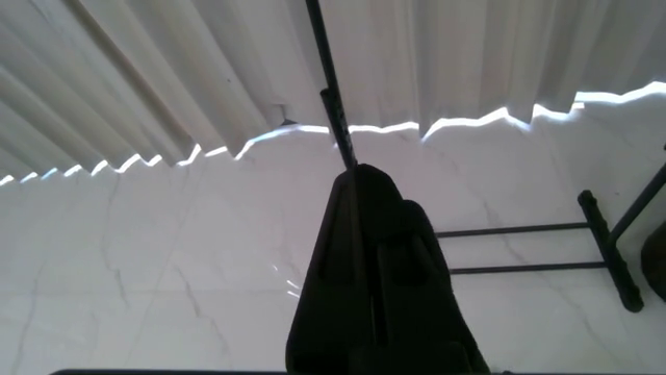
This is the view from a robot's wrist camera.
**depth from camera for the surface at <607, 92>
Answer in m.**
1.38

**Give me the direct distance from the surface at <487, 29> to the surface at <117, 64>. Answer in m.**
1.45

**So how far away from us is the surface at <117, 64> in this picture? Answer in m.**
1.35

